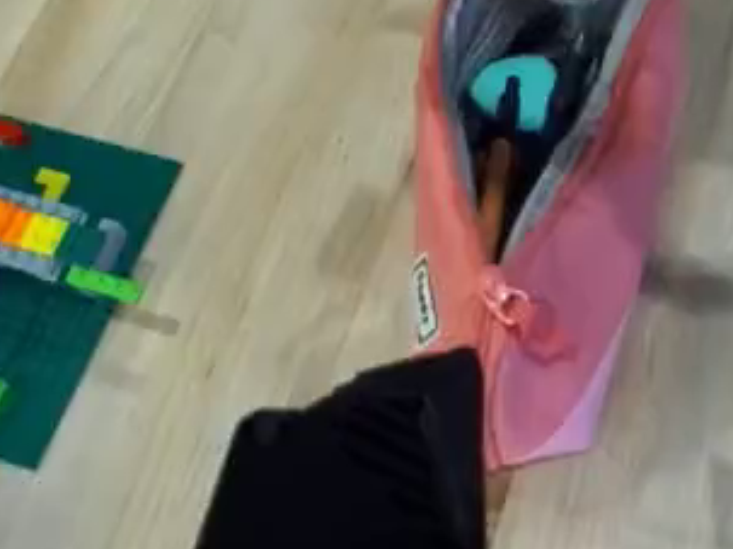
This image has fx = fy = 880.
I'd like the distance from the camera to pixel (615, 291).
0.340 m.
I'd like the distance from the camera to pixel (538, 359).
0.320 m.
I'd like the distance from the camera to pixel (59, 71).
0.495 m.
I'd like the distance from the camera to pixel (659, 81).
0.357 m.
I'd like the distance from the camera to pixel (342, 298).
0.417 m.
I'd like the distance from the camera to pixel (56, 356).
0.425 m.
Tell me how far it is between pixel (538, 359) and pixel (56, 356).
0.229 m.
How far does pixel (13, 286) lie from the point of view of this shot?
0.441 m.
